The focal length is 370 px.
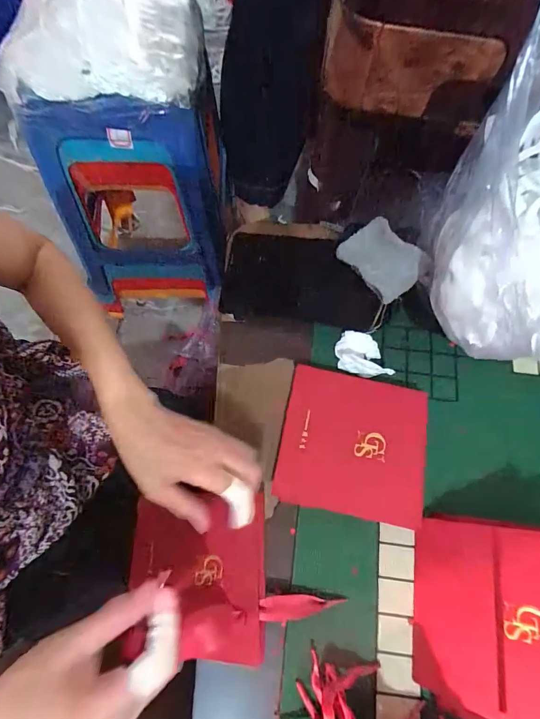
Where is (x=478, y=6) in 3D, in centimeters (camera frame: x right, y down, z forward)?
(15.1, -25.5, 29.3)

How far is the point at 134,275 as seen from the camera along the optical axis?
0.827m

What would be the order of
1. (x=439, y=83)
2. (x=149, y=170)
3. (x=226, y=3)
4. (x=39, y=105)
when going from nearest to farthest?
(x=439, y=83) < (x=39, y=105) < (x=149, y=170) < (x=226, y=3)

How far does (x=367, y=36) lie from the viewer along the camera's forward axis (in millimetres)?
318

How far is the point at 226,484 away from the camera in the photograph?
292mm

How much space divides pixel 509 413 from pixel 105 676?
1.459ft

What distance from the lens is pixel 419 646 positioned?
325mm

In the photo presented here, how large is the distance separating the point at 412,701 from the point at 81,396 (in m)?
0.482

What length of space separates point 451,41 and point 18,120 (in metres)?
0.575

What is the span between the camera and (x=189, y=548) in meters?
0.359

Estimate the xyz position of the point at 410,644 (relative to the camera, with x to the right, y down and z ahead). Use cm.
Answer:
(12.9, 26.4, 32.7)

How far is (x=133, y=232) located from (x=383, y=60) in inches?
36.35

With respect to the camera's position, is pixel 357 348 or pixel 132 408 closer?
pixel 132 408

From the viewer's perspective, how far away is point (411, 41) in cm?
32.0

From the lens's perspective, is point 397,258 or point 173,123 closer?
point 397,258

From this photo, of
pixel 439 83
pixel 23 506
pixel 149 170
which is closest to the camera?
pixel 439 83

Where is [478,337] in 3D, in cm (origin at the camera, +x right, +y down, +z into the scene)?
(18.4, -1.7, 33.7)

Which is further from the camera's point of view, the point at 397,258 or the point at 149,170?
the point at 149,170

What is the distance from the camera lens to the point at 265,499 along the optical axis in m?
0.373

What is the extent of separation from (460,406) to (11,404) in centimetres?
47.9

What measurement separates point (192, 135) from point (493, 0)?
0.414 meters

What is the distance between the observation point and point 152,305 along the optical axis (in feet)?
3.288

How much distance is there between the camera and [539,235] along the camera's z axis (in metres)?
0.306
